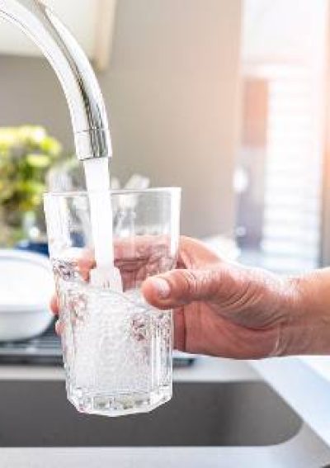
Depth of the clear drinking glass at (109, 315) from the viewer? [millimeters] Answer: It's roughly 699 mm from the lens.
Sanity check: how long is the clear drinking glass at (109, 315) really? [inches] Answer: It comes to about 5.4 in.
